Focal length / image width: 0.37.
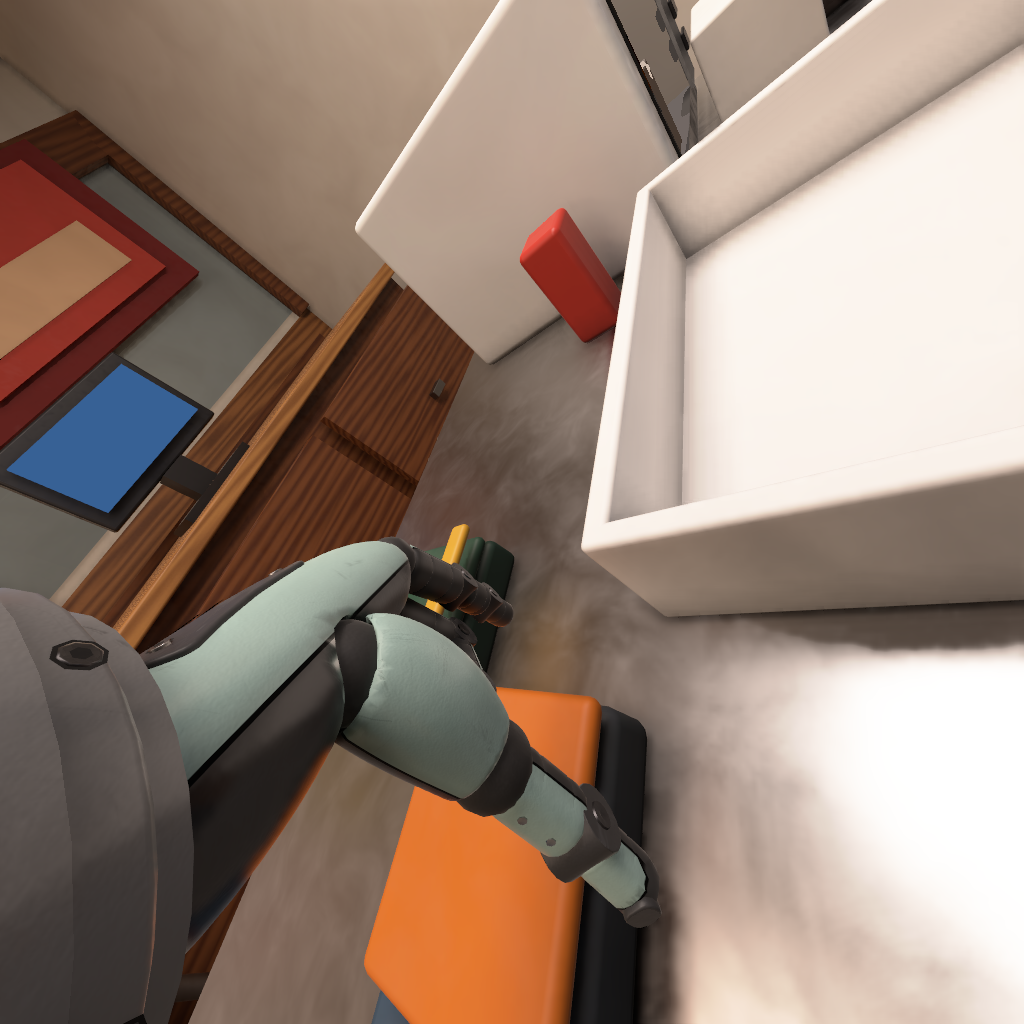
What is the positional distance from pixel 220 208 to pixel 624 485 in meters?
3.319

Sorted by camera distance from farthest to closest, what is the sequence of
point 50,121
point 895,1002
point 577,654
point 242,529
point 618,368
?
point 50,121
point 242,529
point 577,654
point 618,368
point 895,1002

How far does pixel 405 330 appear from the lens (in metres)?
2.023

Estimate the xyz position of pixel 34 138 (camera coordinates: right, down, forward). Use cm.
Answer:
(-232.8, -182.1, 199.6)

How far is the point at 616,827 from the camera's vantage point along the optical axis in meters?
0.096

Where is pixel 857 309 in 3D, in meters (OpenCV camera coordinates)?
(0.238, -0.139, 0.282)

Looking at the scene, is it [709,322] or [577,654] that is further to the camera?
[709,322]

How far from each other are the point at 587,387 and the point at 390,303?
199.1 cm

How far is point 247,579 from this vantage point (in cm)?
132.0

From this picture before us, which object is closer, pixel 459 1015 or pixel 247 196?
pixel 459 1015

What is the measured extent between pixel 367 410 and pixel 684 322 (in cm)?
159.8

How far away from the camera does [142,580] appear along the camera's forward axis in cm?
174.3

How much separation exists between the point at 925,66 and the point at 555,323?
43.5 centimetres

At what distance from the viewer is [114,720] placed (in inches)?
1.43

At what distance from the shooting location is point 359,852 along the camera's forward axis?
1.169ft

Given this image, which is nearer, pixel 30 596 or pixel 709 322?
pixel 30 596

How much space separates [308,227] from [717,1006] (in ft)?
10.376

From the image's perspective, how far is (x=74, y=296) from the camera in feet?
6.344

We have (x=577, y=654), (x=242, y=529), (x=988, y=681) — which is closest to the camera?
(x=988, y=681)

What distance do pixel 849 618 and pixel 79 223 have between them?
326.1 cm

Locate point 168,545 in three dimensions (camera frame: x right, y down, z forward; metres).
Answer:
(-1.535, 0.150, 1.830)

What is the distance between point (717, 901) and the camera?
186 millimetres

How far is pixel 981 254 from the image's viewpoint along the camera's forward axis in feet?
0.799
